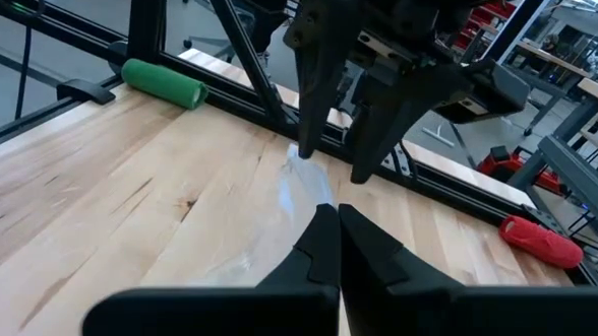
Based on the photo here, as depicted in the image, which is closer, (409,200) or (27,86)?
(409,200)

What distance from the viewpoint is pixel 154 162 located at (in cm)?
36.8

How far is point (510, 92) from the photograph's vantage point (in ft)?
0.62

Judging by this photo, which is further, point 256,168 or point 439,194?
point 439,194

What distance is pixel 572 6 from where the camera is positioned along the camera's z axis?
12.219 feet

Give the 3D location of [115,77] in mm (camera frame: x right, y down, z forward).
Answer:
(-263, -130, 473)

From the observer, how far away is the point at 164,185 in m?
0.35

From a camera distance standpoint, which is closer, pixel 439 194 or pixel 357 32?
pixel 357 32

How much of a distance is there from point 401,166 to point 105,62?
1.574 feet

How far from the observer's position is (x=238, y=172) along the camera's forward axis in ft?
1.35

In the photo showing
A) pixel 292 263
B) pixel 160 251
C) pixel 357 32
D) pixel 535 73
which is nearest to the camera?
pixel 292 263

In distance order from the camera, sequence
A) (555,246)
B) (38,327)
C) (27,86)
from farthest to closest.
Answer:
1. (27,86)
2. (555,246)
3. (38,327)

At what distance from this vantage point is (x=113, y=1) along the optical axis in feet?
9.47

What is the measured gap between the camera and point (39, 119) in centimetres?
36.1

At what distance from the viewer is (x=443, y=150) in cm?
294.3

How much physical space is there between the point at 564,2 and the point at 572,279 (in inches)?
185.57

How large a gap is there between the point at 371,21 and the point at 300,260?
14.9cm

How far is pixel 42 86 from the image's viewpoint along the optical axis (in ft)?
5.53

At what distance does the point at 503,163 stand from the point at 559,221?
2.453 ft

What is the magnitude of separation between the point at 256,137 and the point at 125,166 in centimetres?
19.0

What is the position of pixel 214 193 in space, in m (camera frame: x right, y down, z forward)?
(-0.094, 0.028, 0.367)

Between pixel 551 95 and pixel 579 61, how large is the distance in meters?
0.47

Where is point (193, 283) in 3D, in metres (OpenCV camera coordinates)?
(-0.087, 0.096, 0.275)
